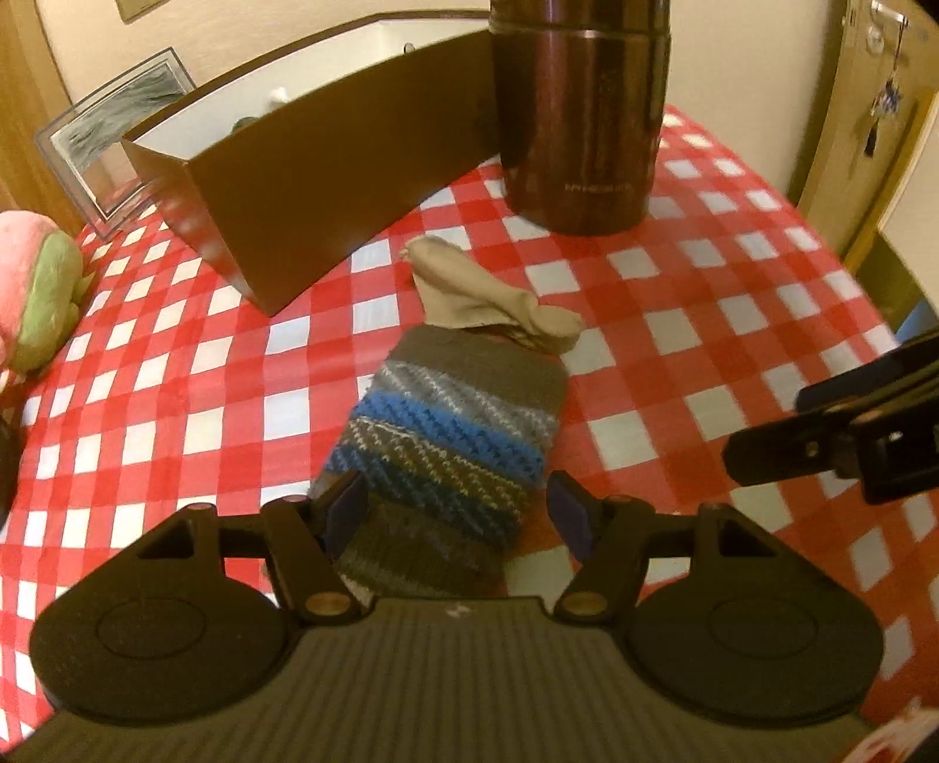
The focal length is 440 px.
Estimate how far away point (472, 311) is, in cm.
21.9
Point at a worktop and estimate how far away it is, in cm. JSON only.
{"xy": [733, 306], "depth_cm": 23.0}
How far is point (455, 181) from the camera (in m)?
0.330
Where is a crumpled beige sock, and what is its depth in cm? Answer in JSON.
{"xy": [474, 290], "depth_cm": 20.6}
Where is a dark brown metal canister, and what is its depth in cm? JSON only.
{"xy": [579, 111], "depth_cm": 20.6}
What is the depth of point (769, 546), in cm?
6.6
